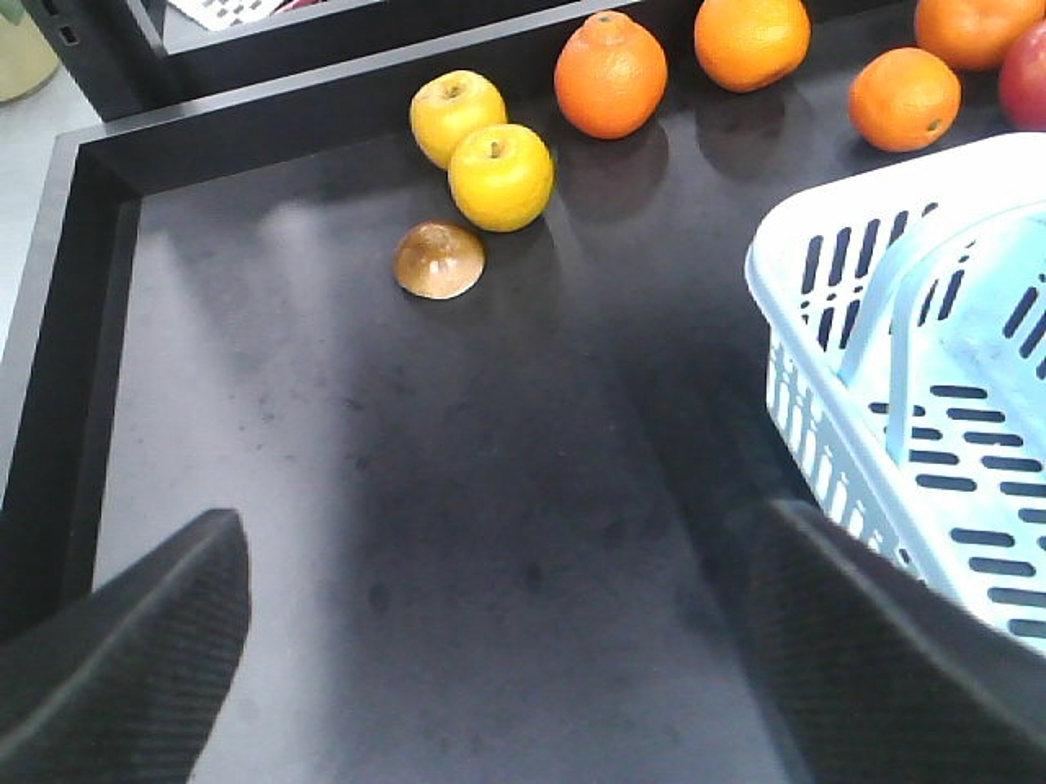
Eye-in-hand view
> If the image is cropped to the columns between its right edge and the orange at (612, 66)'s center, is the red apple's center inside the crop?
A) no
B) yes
B
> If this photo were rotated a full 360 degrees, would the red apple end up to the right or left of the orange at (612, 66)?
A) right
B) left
A
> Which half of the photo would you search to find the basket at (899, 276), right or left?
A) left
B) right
B
